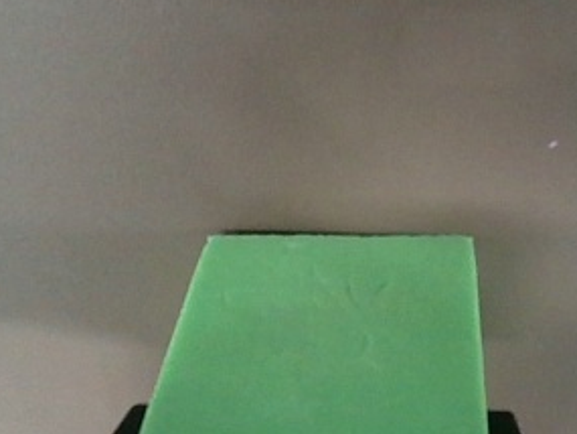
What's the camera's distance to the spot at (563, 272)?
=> 16.8 cm.
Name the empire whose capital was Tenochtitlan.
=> The Aztec Empire
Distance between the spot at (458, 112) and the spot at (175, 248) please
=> I'd say 7.2 cm.
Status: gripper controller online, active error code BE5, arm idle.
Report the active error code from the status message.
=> The active error code is BE5.
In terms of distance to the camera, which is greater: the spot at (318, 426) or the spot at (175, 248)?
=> Looks like the spot at (175, 248).
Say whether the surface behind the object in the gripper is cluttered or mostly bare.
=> Mostly bare
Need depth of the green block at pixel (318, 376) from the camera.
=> The green block at pixel (318, 376) sits about 14.4 cm away.
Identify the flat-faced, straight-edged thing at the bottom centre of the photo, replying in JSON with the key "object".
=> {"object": "green block"}
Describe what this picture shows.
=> A green block with a flat face sits between the dark tips of a gripper, in front of a plain greyish-brown surface.
